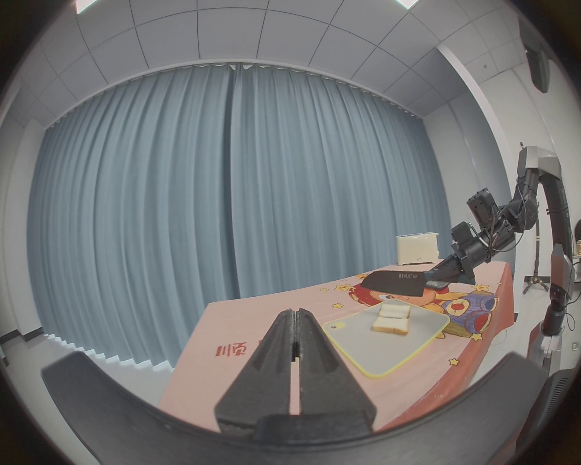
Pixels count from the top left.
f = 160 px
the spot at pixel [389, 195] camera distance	148.7 centimeters
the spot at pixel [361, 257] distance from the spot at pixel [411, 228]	85.7 centimeters
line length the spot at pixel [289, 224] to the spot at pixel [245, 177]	48.3 centimeters
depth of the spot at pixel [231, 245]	104.2 centimeters
